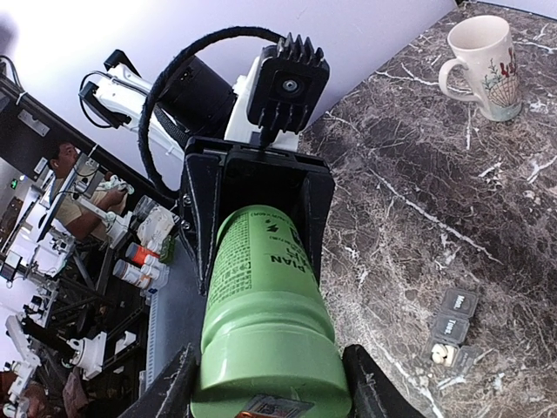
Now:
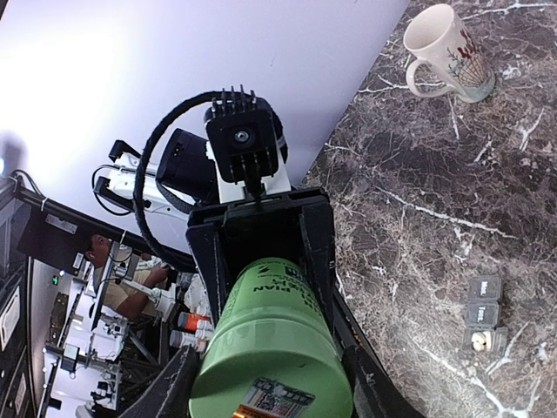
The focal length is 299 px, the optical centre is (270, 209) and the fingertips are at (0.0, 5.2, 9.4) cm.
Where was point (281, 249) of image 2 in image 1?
[271, 203]
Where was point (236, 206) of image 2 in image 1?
[241, 148]
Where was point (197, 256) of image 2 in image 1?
[196, 187]
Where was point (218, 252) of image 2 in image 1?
[218, 189]
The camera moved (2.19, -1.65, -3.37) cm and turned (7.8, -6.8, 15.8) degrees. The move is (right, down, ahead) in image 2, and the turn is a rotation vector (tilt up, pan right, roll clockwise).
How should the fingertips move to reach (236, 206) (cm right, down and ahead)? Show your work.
In image 1: (241, 148)
Lens distortion: small
Without the rotation = (241, 148) rotated by (-7.8, 6.8, -15.8) degrees = (267, 194)
Disparity in x = 267 - 236 = 31 px
Pixels from centre = 267 - 270 = -3 px
Depth = (focal length · move right - pixels from centre · move ahead) / disparity = (299 · 2.19 - (-3) · (-3.37)) / 31 = (654.81 - 10.11) / 31 = 644.7 / 31 = 20.8 cm
Right of the camera = (x - centre x) · depth / focal length = (236 - 270) · 20.8 / 299 = -2.4 cm
Down from the camera = (y - centre y) · depth / focal length = (206 - 209) · 20.8 / 299 = -0.2 cm
Offset = (right, down, depth) - fingertips = (-2.4, -0.2, 20.8) - (0.0, 5.2, 9.4) = (-2.4, -5.4, 11.4) cm
If I closed now, would that point be between the fingertips? no
